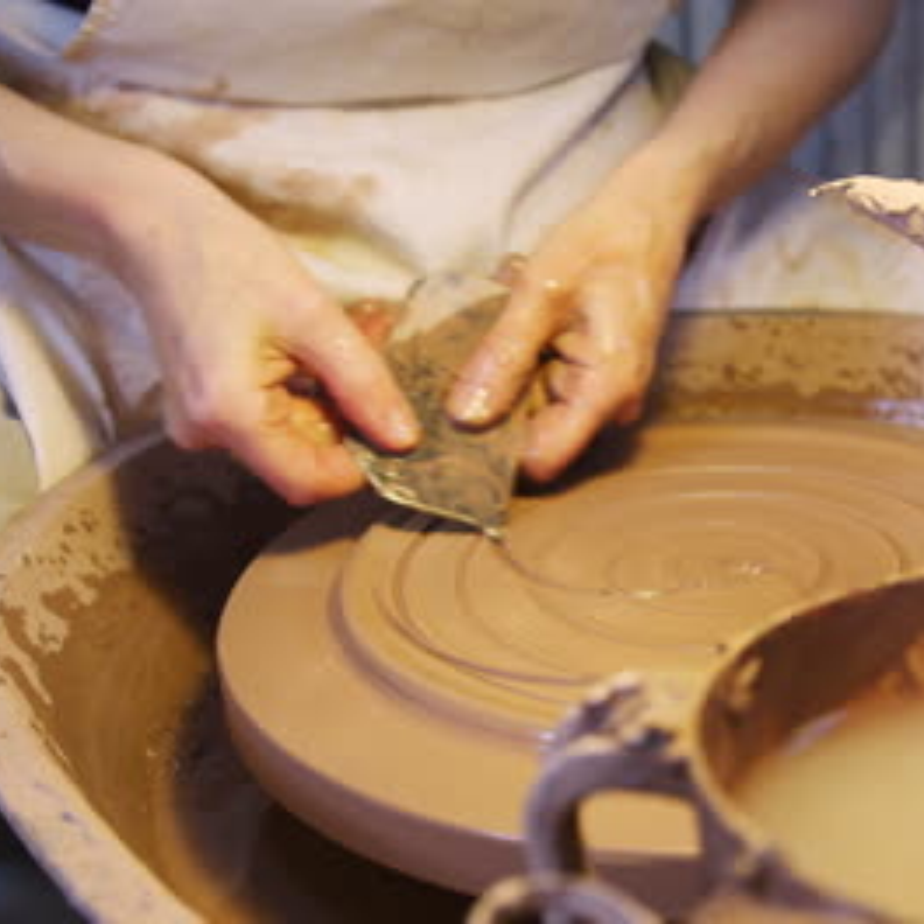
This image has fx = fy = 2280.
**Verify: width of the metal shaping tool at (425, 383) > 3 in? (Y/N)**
N

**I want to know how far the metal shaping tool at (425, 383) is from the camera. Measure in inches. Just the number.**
33.7

